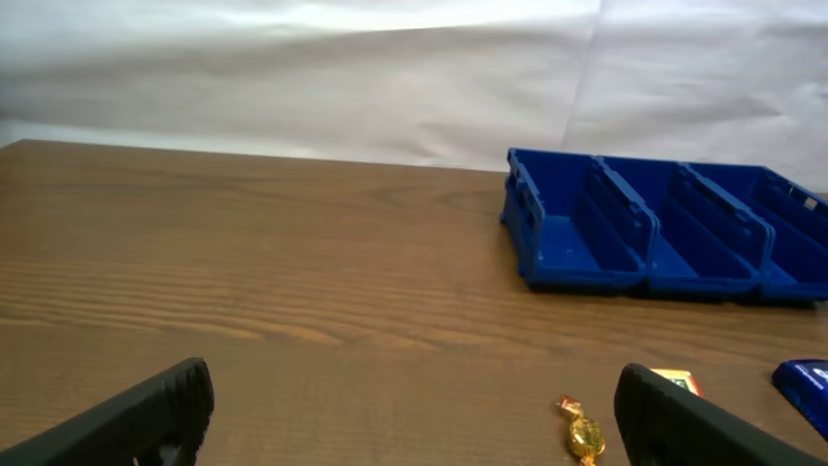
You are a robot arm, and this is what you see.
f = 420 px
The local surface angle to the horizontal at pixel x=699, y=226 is 82°.
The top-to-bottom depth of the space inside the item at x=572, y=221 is 3.0 in.
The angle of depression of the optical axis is 33°.
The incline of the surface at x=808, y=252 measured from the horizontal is 86°.
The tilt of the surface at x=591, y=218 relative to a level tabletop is 88°.
